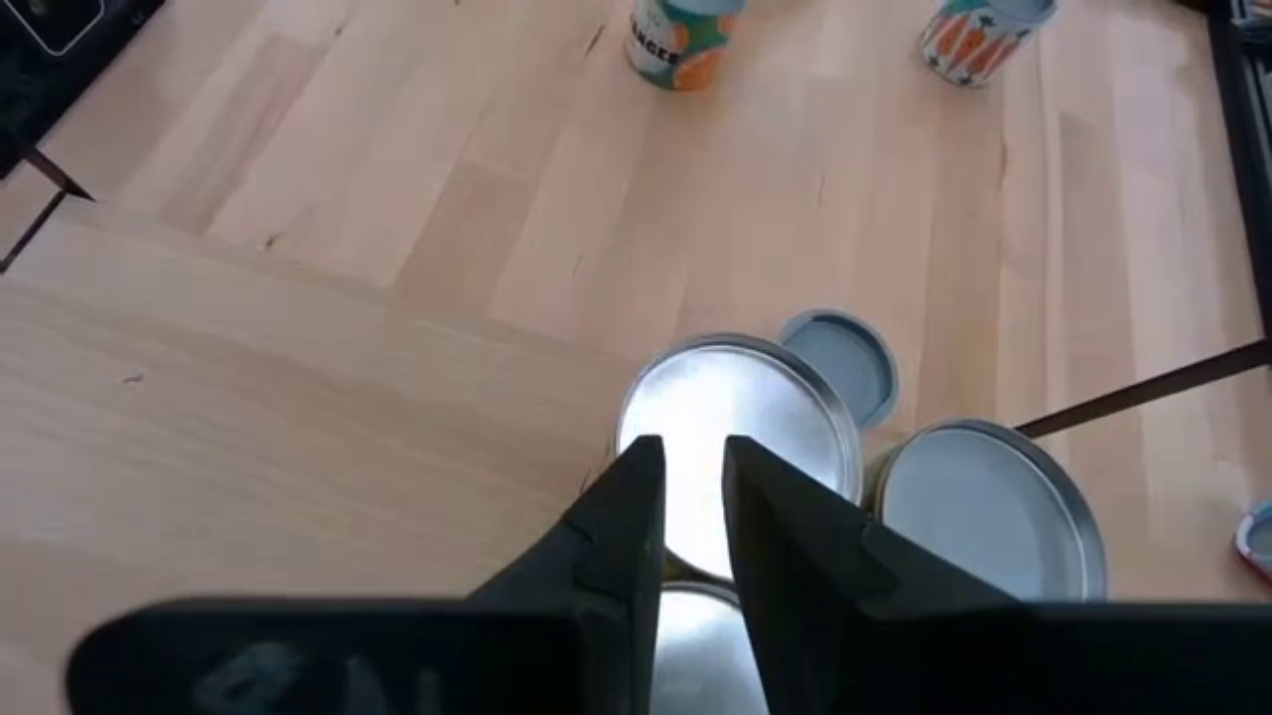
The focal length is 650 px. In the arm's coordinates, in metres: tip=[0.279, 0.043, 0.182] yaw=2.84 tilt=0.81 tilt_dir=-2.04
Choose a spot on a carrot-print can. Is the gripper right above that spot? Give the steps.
Carrot-print can: at (682, 28)
Spot straight below the gripper: (576, 581)
Gap right in the picture ≈ 0.042 m
Gap up in the picture ≈ 0.296 m
Picture right, in the arm's axes = (cos(yaw), sin(yaw)) = (cos(2.84), sin(2.84)) = (-0.955, 0.297)
Picture up, in the arm's axes = (-sin(yaw), cos(yaw)) = (-0.297, -0.955)
Move = gap right × picture right + gap up × picture up = 0.042 × (-0.955, 0.297) + 0.296 × (-0.297, -0.955) = (-0.128, -0.270) m
Target = tip + move = (0.279, 0.043) + (-0.128, -0.270) = (0.151, -0.227) m
Distance to move = √((-0.128)² + (-0.270)²) = 0.299 m
Lined up (within 0.02 m)? 0.299 ≥ 0.02, so no
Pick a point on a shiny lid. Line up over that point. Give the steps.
Shiny lid: at (726, 386)
Spot straight below the gripper: (576, 581)
Gap right in the picture ≈ 0.025 m
Gap up in the picture ≈ 0.038 m
Picture right, in the arm's axes = (cos(yaw), sin(yaw)) = (cos(2.84), sin(2.84)) = (-0.955, 0.297)
Picture up, in the arm's axes = (-sin(yaw), cos(yaw)) = (-0.297, -0.955)
Move = gap right × picture right + gap up × picture up = 0.025 × (-0.955, 0.297) + 0.038 × (-0.297, -0.955) = (-0.035, -0.029) m
Target = tip + move = (0.279, 0.043) + (-0.035, -0.029) = (0.244, 0.014) m
Distance to move = √((-0.035)² + (-0.029)²) = 0.045 m
Lined up already (within 0.02 m)? 0.045 ≥ 0.02, so no
